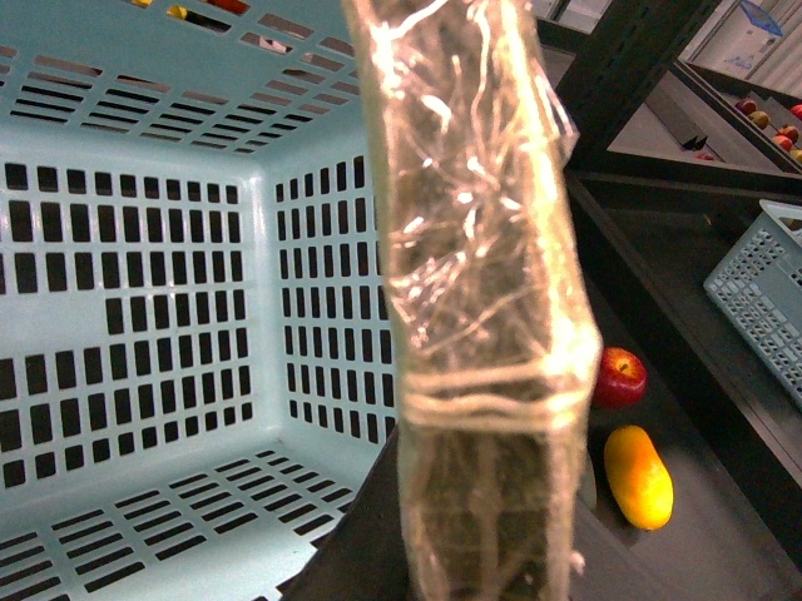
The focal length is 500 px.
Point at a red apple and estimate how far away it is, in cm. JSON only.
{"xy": [618, 378], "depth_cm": 65.2}
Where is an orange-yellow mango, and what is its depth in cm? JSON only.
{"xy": [638, 475], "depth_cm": 58.4}
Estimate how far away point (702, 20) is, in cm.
81.2
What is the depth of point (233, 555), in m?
0.240
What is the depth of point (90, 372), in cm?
28.4
